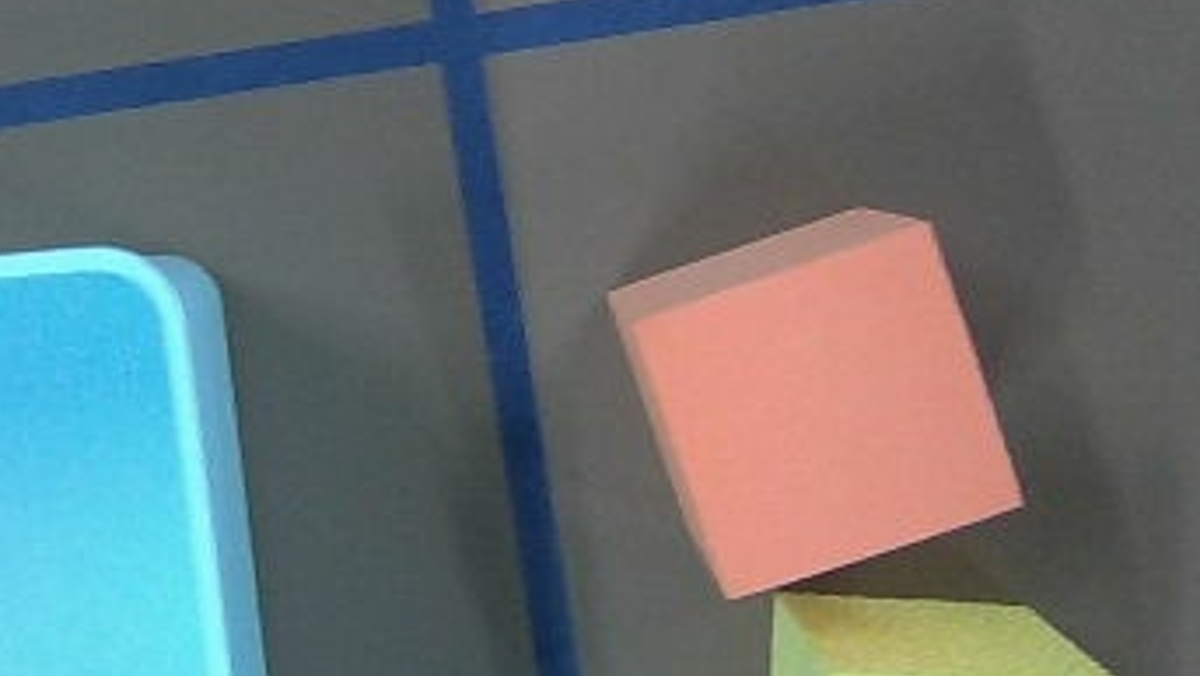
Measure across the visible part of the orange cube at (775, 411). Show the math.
Actual span: about 6.4 cm
Opposite edges: (662, 449), (971, 346)
Span in the image = sqrt((971 - 662)^2 + (449 - 346)^2) = 326 px
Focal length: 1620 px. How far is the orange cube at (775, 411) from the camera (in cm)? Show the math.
Depth = focal length * actual span / span in the image = 1620 * 6.4 / 326 = 31.8 cm
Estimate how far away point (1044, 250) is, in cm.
37.9
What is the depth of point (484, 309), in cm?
38.6
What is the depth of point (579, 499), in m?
0.39
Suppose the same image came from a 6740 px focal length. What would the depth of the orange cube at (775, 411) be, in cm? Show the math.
Depth = focal length * actual span / span in the image = 6740 * 6.4 / 326 = 132.3 cm
